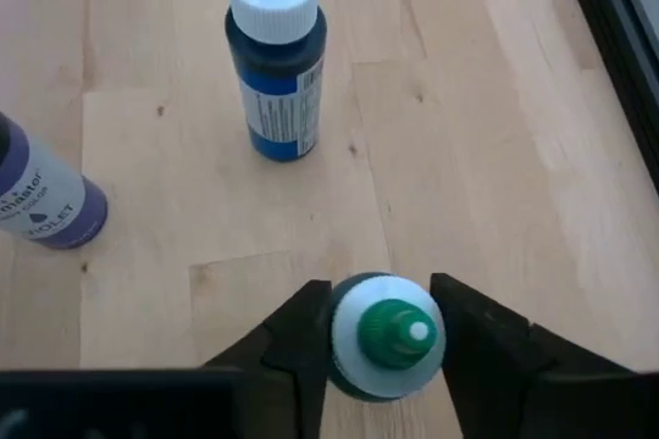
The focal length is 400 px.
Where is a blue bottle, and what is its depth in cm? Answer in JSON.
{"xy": [276, 79], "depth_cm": 13.6}
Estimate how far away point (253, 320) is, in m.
0.175
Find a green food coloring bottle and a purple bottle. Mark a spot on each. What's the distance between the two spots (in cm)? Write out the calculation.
Green food coloring bottle: pixel (387, 335), depth ≈ 7.8 cm
Purple bottle: pixel (18, 171), depth ≈ 12.6 cm
Difference in the image plane ≈ 12.0 cm
Depth difference = 12.6 − 7.8 = 4.8 cm
Straight-line distance = √(difference in the image plane² + depth difference²) = √(12.0² + 4.8²) = 12.9 cm
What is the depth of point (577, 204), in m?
0.205
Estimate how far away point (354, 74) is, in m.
0.216
